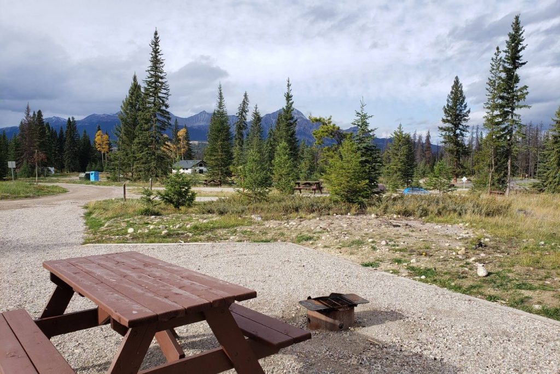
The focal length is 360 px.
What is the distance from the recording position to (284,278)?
5.69 meters

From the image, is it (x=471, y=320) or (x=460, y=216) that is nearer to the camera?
(x=471, y=320)

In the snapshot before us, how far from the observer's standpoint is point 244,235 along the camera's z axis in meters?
9.38

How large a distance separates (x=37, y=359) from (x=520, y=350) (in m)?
3.85

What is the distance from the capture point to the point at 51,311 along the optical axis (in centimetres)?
307

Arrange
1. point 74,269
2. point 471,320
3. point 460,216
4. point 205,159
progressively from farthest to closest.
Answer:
point 205,159, point 460,216, point 471,320, point 74,269

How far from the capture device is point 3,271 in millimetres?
6094

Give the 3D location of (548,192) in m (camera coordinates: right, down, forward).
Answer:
(16.62, 0.34, 22.55)

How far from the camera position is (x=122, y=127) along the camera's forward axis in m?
52.0

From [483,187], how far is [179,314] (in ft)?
114

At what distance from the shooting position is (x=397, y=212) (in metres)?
12.3

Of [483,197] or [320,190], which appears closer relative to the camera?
[483,197]

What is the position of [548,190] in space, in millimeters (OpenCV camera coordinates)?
(17368, 212, 23562)

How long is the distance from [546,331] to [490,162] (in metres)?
35.0

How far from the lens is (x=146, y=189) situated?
13508mm

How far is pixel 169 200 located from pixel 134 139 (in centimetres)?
3645

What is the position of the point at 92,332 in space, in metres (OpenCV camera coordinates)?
(-1.90, 1.47, 3.69)

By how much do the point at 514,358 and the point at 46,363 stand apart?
142 inches

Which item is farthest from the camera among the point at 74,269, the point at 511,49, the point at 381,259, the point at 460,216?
the point at 511,49

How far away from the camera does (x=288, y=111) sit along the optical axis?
4334 centimetres

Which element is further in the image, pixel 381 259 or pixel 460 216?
pixel 460 216

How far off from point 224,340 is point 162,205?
564 inches

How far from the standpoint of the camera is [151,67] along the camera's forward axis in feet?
118
